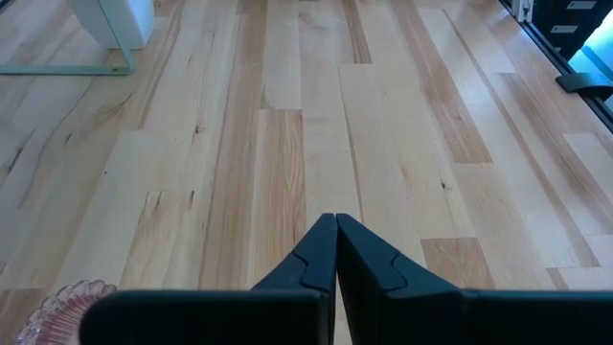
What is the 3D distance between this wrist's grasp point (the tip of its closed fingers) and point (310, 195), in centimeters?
15.6

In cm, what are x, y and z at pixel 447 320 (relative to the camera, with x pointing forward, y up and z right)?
(3.6, -1.7, 1.6)

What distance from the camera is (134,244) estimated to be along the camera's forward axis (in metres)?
0.234

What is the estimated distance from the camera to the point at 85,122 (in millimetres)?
308

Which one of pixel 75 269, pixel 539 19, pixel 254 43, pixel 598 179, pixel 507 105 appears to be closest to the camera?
pixel 75 269

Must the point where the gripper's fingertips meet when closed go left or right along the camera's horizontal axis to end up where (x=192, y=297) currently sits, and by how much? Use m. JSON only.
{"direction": "left", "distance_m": 0.023}

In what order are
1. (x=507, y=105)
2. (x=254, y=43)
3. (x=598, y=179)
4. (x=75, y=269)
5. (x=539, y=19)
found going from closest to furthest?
(x=75, y=269)
(x=598, y=179)
(x=507, y=105)
(x=254, y=43)
(x=539, y=19)

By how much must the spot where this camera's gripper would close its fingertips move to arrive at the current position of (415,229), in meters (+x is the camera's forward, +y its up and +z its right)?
(0.140, -0.024, 0.076)

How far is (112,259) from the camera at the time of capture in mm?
227

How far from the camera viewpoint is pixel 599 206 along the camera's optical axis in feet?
0.874

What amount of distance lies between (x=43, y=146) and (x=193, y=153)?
0.142 meters

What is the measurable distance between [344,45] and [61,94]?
0.330 metres

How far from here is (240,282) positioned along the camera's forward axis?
0.221 m

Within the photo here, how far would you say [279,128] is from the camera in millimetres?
310

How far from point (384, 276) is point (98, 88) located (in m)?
0.387

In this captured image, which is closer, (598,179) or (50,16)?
(598,179)

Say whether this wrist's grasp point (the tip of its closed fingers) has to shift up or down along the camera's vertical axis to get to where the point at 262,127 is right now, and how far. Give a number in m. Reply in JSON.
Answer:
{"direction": "up", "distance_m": 0.066}

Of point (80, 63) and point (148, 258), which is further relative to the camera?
point (80, 63)

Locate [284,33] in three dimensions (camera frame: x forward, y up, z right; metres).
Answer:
(0.415, 0.191, -0.032)

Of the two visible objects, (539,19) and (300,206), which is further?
(539,19)

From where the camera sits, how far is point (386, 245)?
0.078 m

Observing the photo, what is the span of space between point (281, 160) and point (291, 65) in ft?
0.479

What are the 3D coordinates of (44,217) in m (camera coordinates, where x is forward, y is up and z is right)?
(0.245, -0.033, -0.211)

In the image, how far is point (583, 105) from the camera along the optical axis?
13.60 inches

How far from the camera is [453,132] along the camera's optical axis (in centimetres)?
31.4

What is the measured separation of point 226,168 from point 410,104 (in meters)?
0.206

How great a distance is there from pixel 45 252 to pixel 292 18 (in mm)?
390
